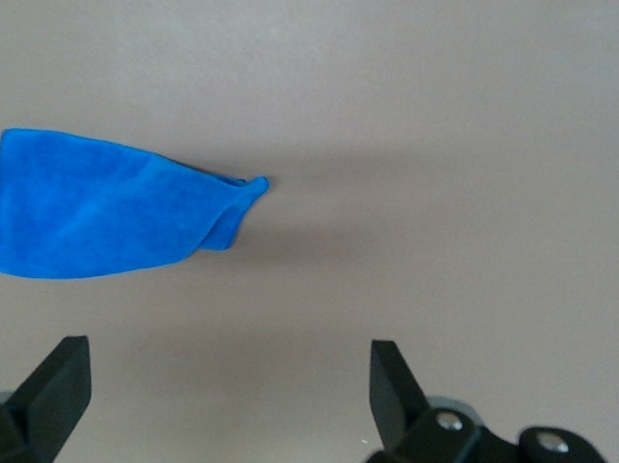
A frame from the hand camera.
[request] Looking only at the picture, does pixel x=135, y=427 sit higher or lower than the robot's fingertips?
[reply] Lower
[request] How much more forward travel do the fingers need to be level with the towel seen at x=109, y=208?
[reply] 33.1 centimetres
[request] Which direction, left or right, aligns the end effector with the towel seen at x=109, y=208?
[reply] Left
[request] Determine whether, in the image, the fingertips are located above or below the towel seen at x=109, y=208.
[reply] Below
